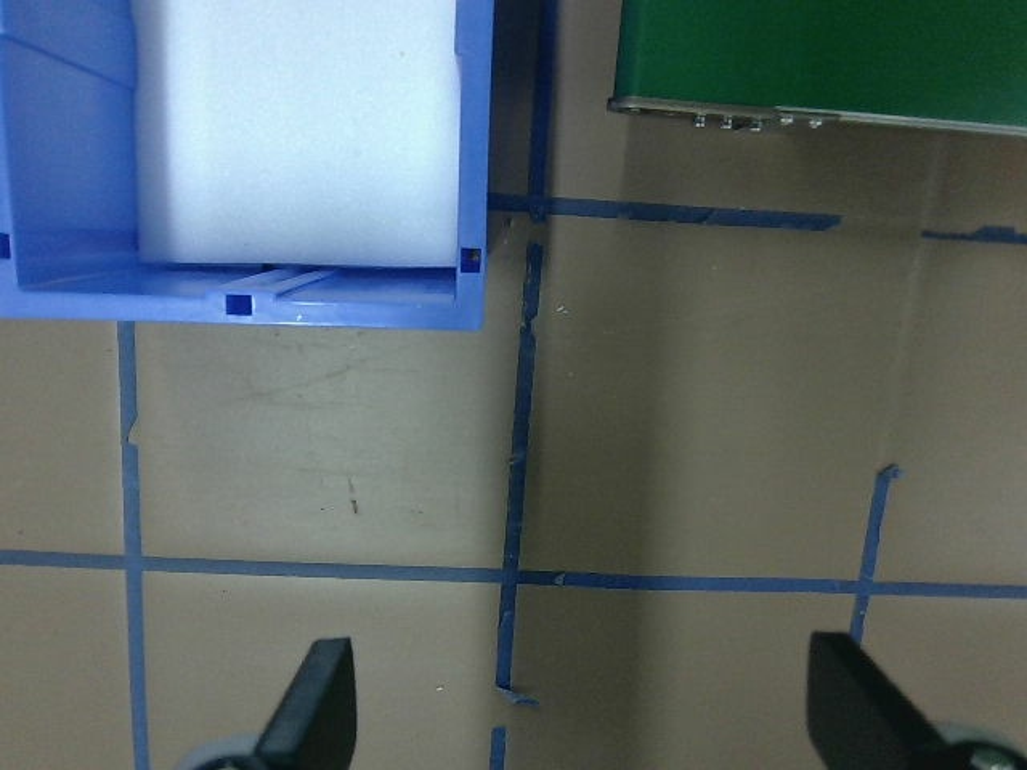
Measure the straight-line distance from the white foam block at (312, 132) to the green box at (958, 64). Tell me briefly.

~334 millimeters

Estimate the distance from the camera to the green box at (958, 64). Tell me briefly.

370 millimeters, roughly.

